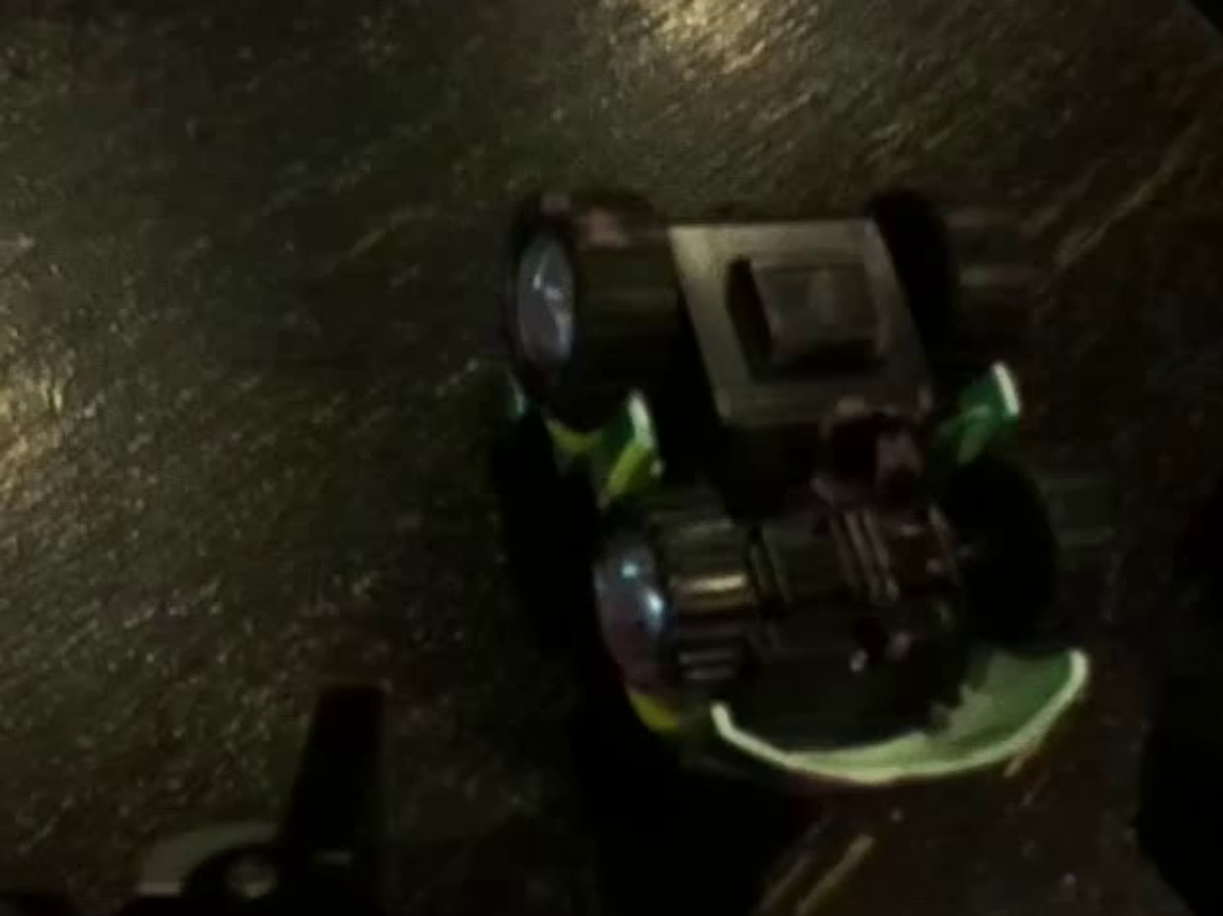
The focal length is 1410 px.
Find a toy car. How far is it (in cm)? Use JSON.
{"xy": [764, 388], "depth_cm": 16.8}
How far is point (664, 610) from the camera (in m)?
0.157
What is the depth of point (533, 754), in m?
0.194
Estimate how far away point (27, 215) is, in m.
0.199
